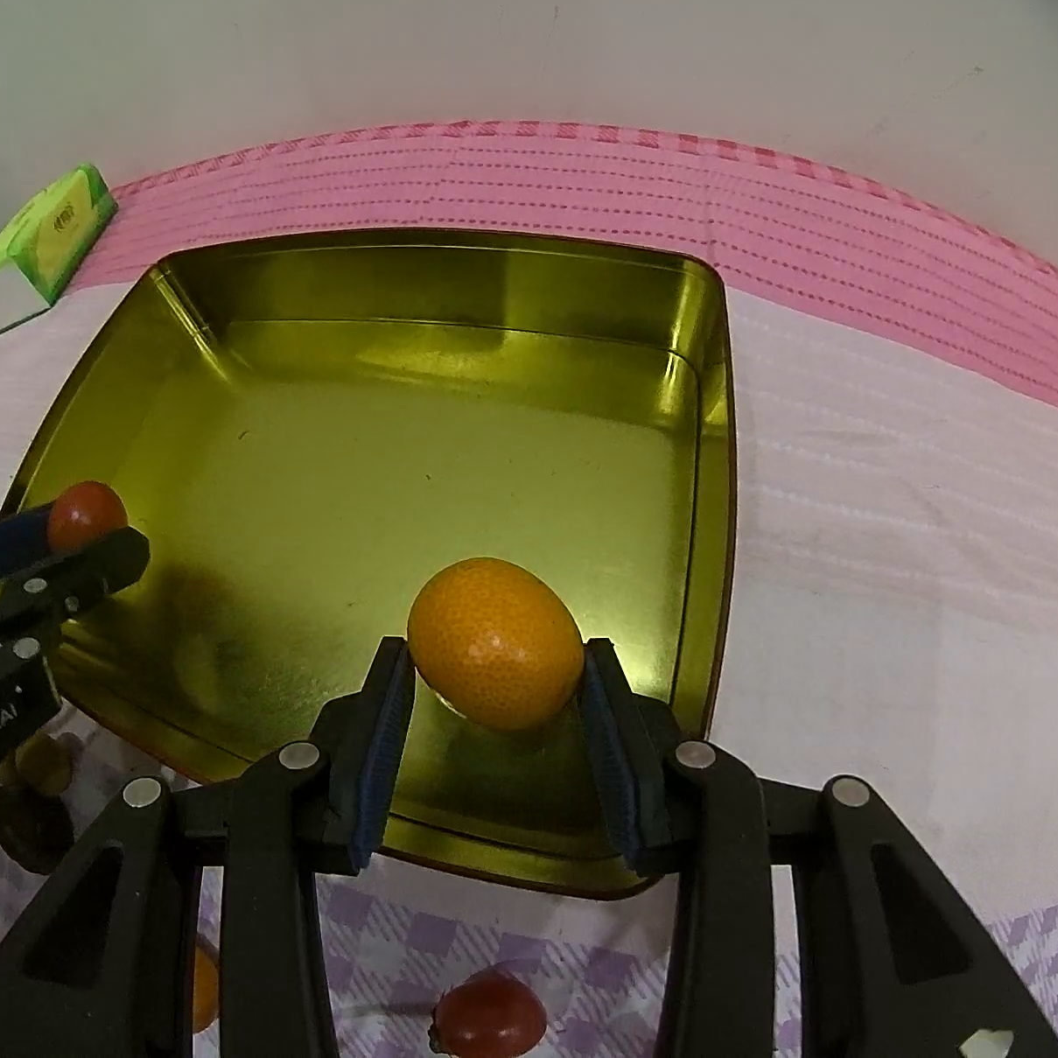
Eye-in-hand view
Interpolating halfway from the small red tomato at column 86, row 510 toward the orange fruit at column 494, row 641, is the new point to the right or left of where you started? Right
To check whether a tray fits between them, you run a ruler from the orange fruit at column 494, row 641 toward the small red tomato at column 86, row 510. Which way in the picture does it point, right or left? Left
